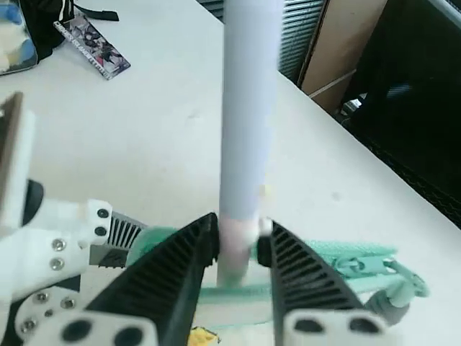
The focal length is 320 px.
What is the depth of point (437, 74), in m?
0.483
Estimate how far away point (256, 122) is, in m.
0.101
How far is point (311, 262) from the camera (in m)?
0.102
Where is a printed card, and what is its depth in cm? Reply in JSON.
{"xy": [92, 40], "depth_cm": 49.1}
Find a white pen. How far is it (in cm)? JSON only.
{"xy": [241, 122], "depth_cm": 10.1}
